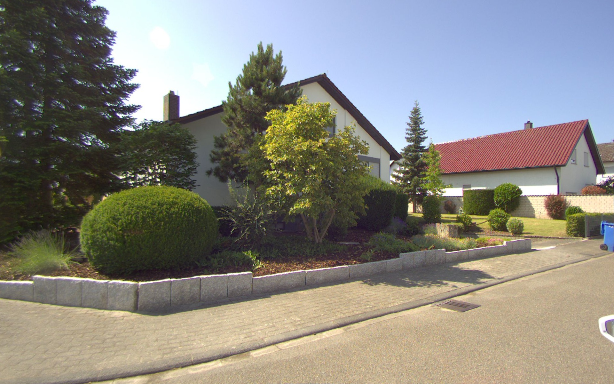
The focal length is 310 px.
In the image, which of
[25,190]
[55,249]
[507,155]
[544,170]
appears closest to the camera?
[55,249]

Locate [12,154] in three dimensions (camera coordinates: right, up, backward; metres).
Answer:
(-8.33, 1.07, -8.85)

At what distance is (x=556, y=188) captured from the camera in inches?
979

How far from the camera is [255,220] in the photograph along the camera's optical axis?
682 centimetres

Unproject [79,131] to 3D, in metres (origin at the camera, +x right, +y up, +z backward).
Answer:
(-6.62, 1.74, -9.06)

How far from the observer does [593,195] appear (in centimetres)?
2085

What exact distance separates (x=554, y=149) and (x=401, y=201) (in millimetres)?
15959

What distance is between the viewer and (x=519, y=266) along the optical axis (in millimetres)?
7297

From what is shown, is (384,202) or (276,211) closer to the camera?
(276,211)

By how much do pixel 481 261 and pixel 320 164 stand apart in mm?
4548

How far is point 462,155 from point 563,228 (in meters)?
18.2

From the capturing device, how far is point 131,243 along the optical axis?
5.17 metres

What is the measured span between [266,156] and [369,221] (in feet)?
17.7

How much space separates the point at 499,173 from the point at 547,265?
78.3 ft

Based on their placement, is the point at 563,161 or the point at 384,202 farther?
the point at 563,161

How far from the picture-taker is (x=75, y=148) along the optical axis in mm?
8633

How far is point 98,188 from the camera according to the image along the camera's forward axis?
8949mm

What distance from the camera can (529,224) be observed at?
16798mm

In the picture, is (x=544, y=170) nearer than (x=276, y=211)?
No

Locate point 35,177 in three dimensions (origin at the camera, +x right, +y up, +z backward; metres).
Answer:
(-6.74, 0.40, -7.74)

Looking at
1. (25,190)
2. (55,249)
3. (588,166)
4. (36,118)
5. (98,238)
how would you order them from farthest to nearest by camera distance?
(588,166) > (25,190) > (36,118) > (55,249) > (98,238)

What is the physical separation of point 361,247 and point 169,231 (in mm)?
4446

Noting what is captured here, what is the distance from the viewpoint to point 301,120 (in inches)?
293
